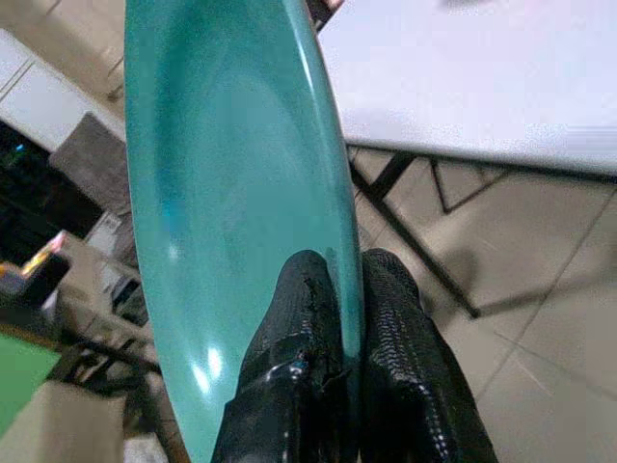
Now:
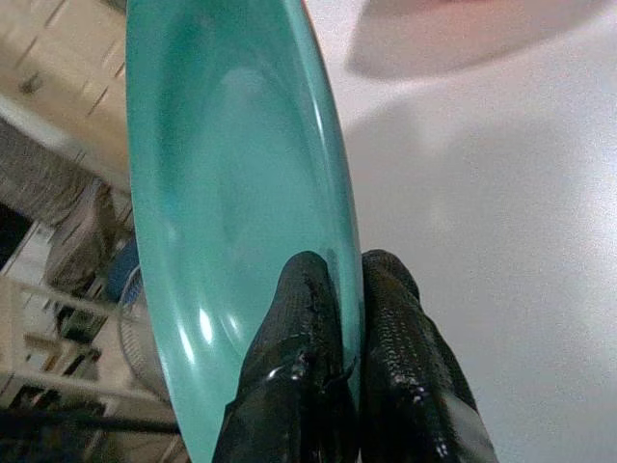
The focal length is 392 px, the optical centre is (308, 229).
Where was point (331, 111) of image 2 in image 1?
on the gripper
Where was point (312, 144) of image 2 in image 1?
on the gripper
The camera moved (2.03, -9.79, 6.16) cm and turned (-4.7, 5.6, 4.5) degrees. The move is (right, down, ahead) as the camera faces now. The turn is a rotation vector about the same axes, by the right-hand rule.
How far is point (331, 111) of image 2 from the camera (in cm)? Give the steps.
Same point in image 1: it moves with the camera, so can't triangulate
Depth ≈ 6.3 cm
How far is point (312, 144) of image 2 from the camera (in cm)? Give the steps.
Same point in image 1: it moves with the camera, so can't triangulate
Depth ≈ 6.5 cm
